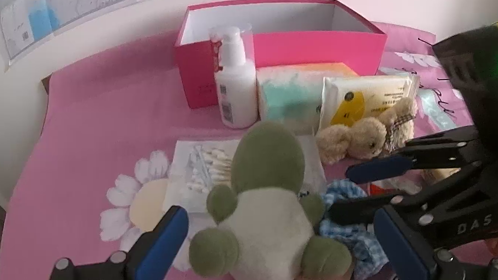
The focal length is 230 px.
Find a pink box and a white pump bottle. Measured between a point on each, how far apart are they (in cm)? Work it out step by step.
Pink box: at (289, 46), depth ≈ 26.0 cm
White pump bottle: at (233, 86), depth ≈ 23.2 cm
Difference across the image ≈ 8.5 cm
Depth difference = 26.0 − 23.2 = 2.8 cm
Total distance = √(difference across the image² + depth difference²) = √(8.5² + 2.8²) = 8.9 cm
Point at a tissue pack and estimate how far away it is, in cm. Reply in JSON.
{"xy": [289, 90], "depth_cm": 22.5}
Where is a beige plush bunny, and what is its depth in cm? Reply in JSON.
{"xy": [367, 135], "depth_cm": 19.7}
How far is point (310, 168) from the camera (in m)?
0.203
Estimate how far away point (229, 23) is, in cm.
37.2
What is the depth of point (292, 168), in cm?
15.1
